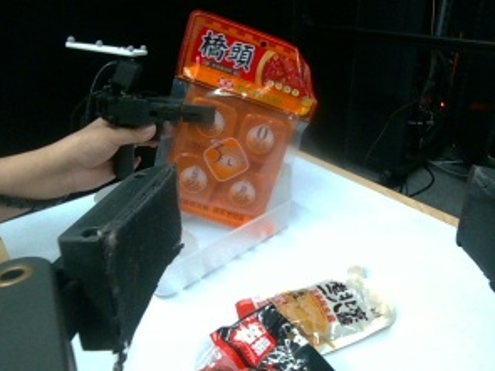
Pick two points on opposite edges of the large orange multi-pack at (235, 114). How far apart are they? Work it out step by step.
Actual size ≈ 25.3 cm
Edge pixels: (202, 215), (262, 35)
Apparent size = √((262 − 202)² + (215 − 35)²) = 190 px
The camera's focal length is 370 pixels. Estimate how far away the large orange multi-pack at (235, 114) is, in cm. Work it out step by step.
Depth = focal length × actual size ÷ apparent size = 370 × 25.3 ÷ 190 = 49.3 cm
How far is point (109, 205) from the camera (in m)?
0.07
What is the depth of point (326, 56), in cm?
164.5
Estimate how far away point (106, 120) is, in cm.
42.6
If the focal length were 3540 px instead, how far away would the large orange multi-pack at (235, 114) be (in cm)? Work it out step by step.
Depth = focal length × actual size ÷ apparent size = 3540 × 25.3 ÷ 190 = 471.4 cm
